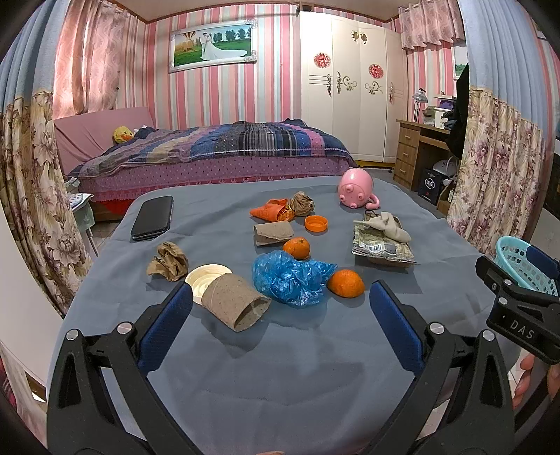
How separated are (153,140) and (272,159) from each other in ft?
4.980

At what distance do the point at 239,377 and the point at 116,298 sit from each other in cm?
19.6

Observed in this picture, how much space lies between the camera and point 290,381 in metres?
0.152

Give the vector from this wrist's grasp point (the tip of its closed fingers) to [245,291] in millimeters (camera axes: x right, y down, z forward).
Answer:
(-34, 33, 74)

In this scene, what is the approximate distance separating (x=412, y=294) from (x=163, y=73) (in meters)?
3.698

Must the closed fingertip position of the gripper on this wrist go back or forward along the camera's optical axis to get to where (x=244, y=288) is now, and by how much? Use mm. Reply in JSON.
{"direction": "forward", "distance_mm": 81}

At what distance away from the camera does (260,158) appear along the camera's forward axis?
1.257 meters

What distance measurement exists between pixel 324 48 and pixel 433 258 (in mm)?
2795

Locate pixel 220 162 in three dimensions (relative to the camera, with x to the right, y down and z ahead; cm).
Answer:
(-35.9, -36.5, 124.4)

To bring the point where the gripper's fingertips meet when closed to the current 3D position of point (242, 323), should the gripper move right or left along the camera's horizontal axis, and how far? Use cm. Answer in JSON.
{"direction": "left", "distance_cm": 3.8}

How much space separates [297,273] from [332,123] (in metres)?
2.663

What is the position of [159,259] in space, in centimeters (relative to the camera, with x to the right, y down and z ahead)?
(-16.8, 5.1, 26.6)

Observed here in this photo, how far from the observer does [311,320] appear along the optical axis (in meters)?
0.212

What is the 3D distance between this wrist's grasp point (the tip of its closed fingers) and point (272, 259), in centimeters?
11.3

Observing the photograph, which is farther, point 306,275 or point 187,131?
point 187,131

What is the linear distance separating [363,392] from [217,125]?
277.8 cm

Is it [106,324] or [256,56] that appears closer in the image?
[106,324]

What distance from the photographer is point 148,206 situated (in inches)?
16.69

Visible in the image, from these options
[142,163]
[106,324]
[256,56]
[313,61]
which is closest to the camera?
[106,324]

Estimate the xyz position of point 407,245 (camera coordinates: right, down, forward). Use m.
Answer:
(0.199, 0.035, 0.294)

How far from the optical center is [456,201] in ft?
2.591

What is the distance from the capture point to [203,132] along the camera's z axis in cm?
179.3

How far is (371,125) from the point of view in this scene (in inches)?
98.20

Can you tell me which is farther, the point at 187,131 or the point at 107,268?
the point at 187,131

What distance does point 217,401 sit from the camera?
0.131m

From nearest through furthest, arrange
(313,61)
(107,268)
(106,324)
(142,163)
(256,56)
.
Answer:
(106,324)
(107,268)
(142,163)
(313,61)
(256,56)

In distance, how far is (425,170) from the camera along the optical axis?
178.0 centimetres
